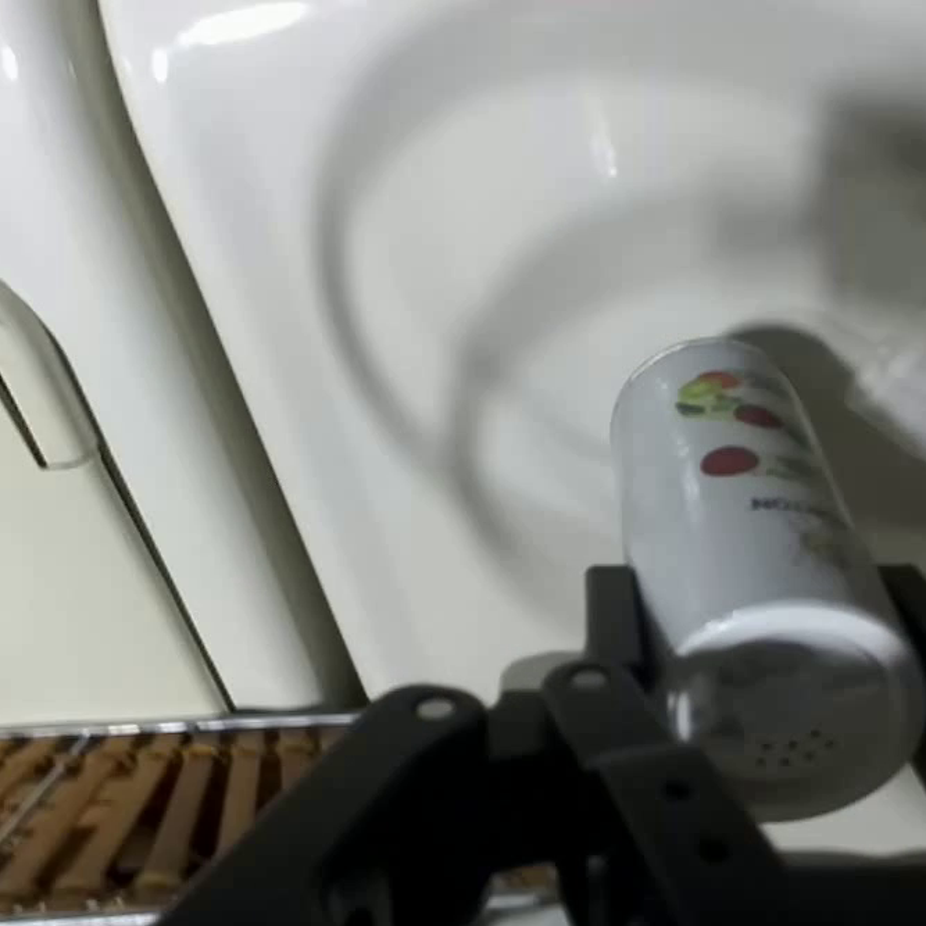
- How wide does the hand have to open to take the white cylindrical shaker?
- around 1.4 inches
